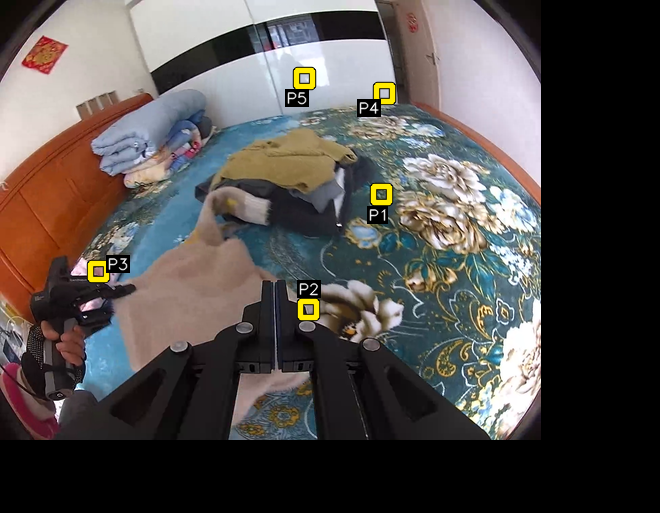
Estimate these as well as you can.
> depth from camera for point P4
126.3 cm
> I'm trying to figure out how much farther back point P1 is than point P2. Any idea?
14.6 cm
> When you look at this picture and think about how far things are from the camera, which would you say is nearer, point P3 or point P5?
point P3
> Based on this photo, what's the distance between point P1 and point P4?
151.7 cm
